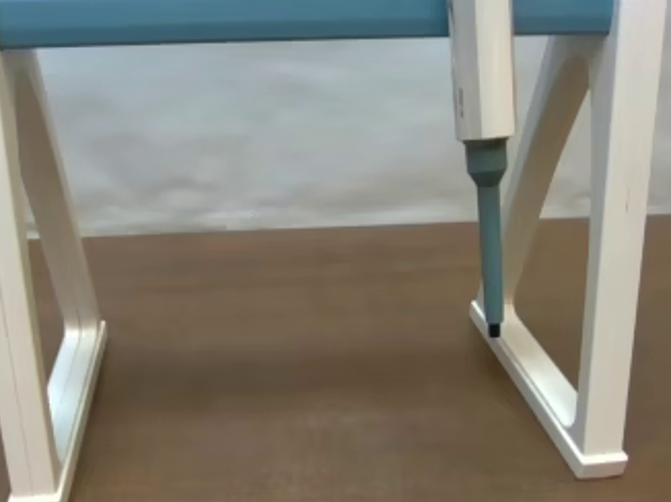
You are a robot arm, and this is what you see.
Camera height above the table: 25.7 centimeters.
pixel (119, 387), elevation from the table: 0.0 centimeters.
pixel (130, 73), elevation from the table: 14.1 centimeters.
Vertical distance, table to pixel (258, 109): 10.8 centimeters.
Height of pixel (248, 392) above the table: 0.0 centimeters.
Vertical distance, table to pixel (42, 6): 22.6 centimeters.
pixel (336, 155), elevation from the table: 6.6 centimeters.
